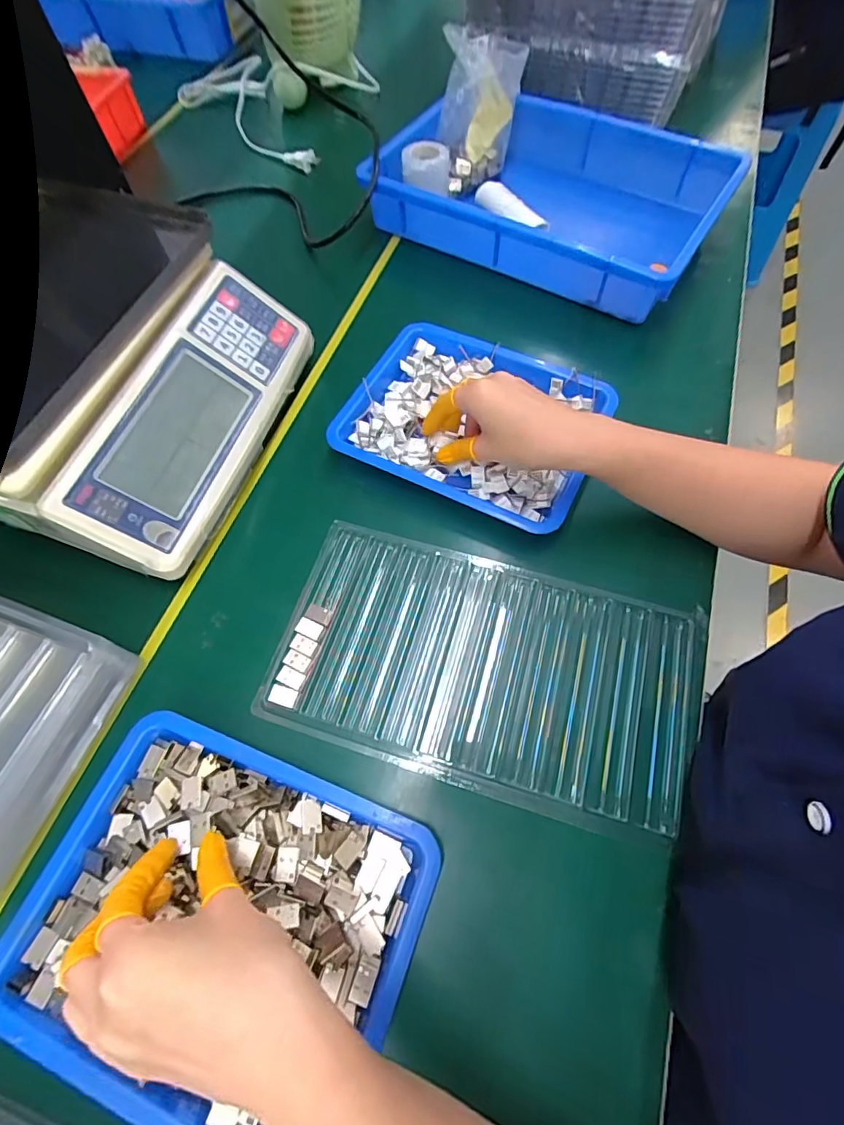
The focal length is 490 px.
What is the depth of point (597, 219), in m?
0.532
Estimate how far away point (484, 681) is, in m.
0.346
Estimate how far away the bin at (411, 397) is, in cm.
43.9
